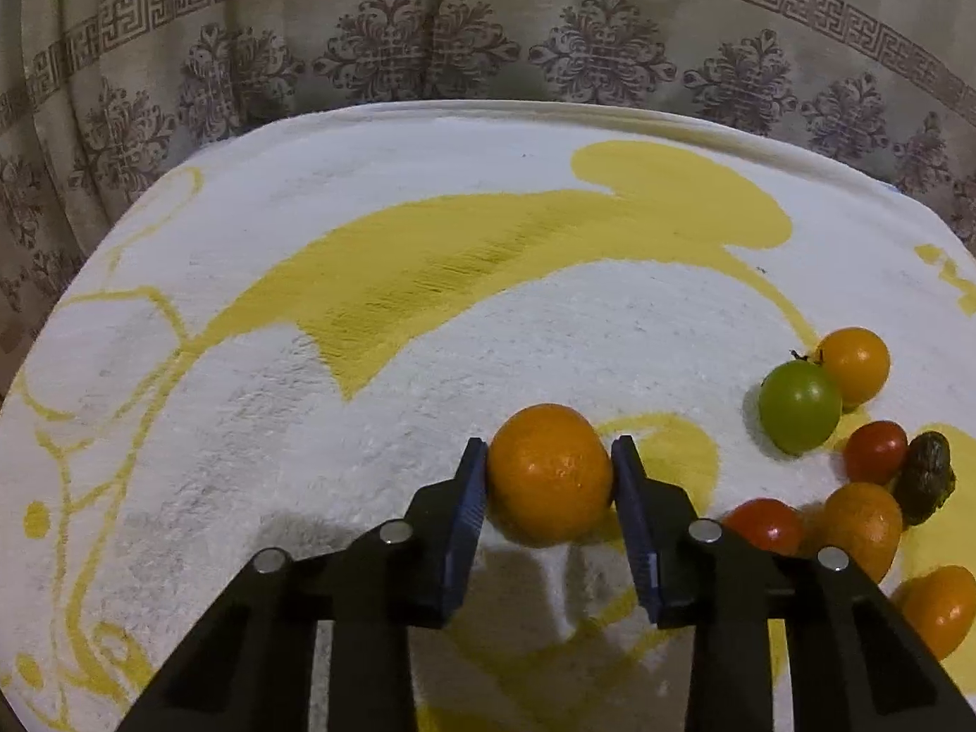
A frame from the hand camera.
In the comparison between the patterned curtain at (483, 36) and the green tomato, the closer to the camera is the green tomato.
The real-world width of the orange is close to 33 millimeters.
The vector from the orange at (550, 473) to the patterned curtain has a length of 358 millimeters.
